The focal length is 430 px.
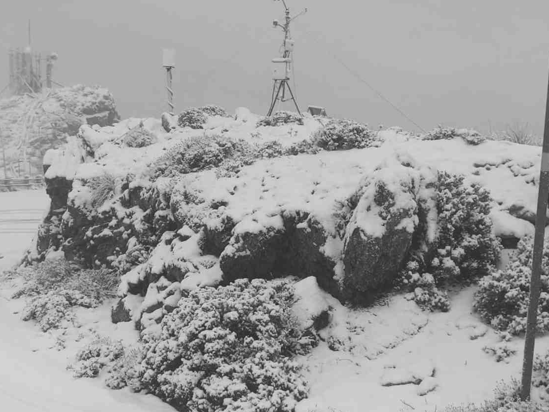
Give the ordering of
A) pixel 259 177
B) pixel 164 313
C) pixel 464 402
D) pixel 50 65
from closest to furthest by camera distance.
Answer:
1. pixel 464 402
2. pixel 164 313
3. pixel 259 177
4. pixel 50 65

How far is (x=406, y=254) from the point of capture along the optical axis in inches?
351

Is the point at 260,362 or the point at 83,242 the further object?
the point at 83,242

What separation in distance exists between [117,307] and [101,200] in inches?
175

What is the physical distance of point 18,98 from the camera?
63698mm

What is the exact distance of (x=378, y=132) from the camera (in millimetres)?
13192

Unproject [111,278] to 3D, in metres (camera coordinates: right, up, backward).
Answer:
(-4.73, -2.09, -12.15)

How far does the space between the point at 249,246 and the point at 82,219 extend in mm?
7376

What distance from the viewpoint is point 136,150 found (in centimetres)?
1545

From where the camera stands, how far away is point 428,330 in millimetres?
8098

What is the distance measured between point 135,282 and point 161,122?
29.1 feet

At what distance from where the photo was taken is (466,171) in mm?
10537

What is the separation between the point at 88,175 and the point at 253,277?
817 centimetres

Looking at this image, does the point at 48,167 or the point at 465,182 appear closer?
the point at 465,182

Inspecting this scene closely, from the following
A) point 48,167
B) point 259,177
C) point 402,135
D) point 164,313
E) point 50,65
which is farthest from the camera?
point 50,65

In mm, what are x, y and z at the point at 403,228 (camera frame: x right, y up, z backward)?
(2459, -442, -8446)

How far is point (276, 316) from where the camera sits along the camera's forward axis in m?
8.10

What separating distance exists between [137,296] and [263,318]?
4.32 meters

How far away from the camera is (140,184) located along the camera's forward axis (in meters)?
12.9

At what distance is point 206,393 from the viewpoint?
282 inches

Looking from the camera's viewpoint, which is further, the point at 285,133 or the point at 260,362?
the point at 285,133

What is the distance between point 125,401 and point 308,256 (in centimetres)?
451

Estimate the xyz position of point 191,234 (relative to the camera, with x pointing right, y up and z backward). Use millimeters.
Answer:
(-2025, -687, -10346)
